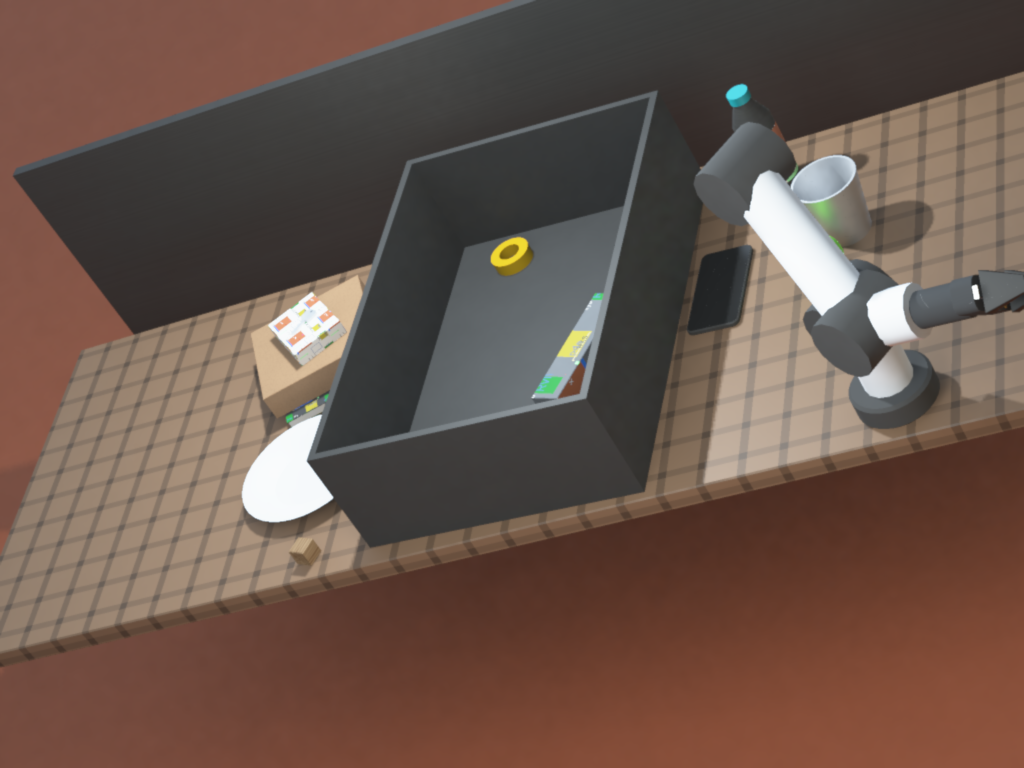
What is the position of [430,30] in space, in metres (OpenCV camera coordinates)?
(-0.119, -0.518, 3.599)

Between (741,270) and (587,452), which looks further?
(741,270)

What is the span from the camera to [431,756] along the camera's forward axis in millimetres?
3788

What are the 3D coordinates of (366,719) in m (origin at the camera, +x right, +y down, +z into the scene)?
(-0.232, 0.535, 3.918)

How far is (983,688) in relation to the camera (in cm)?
337.6

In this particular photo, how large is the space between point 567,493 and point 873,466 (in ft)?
2.853

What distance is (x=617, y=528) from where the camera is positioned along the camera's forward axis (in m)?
3.967

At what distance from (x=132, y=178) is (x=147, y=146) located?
2.93 inches

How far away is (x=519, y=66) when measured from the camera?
3.604 meters

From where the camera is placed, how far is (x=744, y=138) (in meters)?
2.775

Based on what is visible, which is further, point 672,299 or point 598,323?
point 672,299

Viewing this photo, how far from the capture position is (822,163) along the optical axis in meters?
3.212

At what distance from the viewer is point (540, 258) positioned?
3.510 metres

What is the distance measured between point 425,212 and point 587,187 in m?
0.237

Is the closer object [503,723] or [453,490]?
[453,490]

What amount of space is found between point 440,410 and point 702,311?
0.392 m

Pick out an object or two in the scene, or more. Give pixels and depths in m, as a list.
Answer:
- cube (305, 551): 3.239 m

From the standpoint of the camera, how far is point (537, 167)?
3.487 meters
